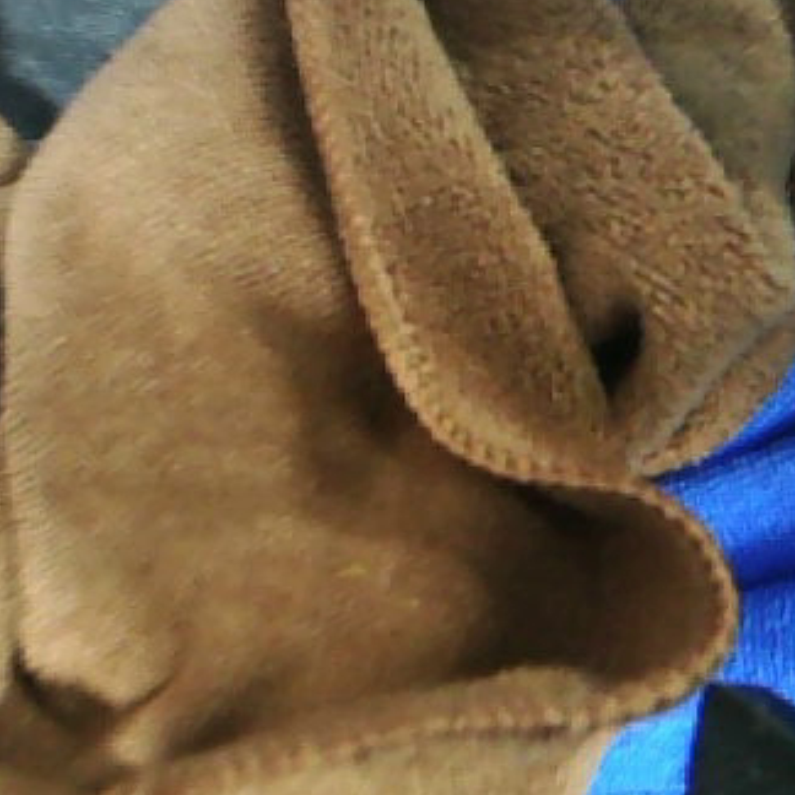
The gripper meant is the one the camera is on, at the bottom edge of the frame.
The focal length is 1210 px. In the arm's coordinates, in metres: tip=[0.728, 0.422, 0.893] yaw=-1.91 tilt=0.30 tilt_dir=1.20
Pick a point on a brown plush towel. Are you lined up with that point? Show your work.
Brown plush towel: pixel (204, 511)
Going straight down, the gripper lands at: (342, 584)
Gap right in the image: about -0.020 m
Gap up in the image: about 0.007 m
Image right, in the arm's axes = (cos(yaw), sin(yaw)) = (cos(-1.91), sin(-1.91)) = (-0.333, -0.943)
Image up, in the arm's axes = (-sin(yaw), cos(yaw)) = (0.943, -0.333)
Move = gap right * image right + gap up * image up = -0.020 * (-0.333, -0.943) + 0.007 * (0.943, -0.333) = (0.013, 0.017) m
Goal = tip + move = (0.728, 0.422) + (0.013, 0.017) = (0.741, 0.439) m
Length of the move = sqrt(0.013^2 + 0.017^2) = 0.021 m
Lined up (within 0.02 m)? 0.021 >= 0.02, so no
